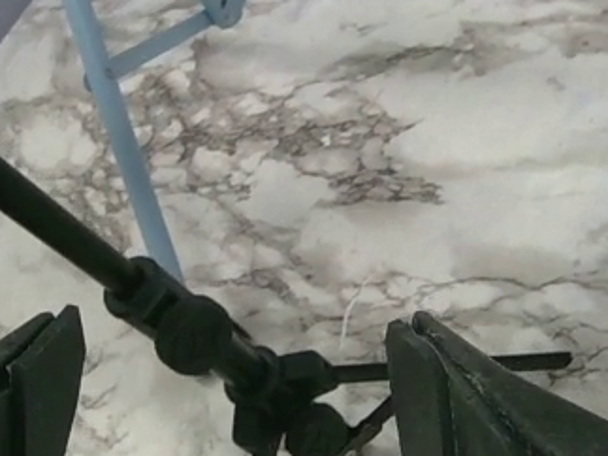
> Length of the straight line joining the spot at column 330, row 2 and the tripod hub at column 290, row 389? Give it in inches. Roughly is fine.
13
